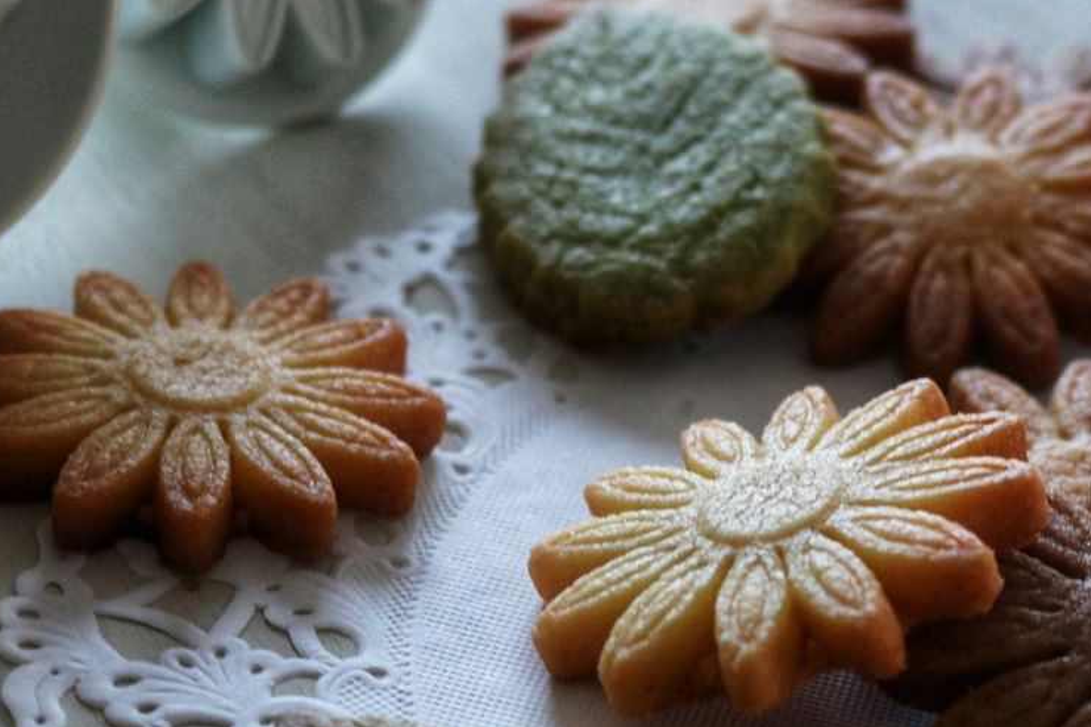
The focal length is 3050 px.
Checking: how far is pixel 18,684 from my camera right now?
Answer: 284 mm
At what distance from the camera does the pale yellow flower cookie at 786,548 appear?
Answer: 284 mm
i need the depth for pixel 22,74
Answer: 311 mm
From where this photo was taken, how far away is pixel 249,595?
Answer: 299 mm
What is the depth value of pixel 560,415?
Answer: 328 mm
How far do you reckon the pale yellow flower cookie at 786,548 is from pixel 560,415?
Answer: 51 mm
